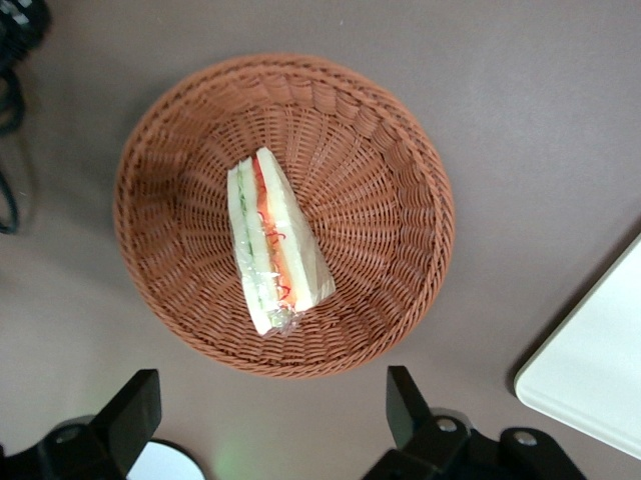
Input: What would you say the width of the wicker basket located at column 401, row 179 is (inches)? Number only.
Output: 11.3
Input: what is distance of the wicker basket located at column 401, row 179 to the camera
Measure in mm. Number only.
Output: 339
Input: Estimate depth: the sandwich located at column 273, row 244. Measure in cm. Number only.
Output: 29.3
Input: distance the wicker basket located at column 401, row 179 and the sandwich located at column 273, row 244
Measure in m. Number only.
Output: 0.128
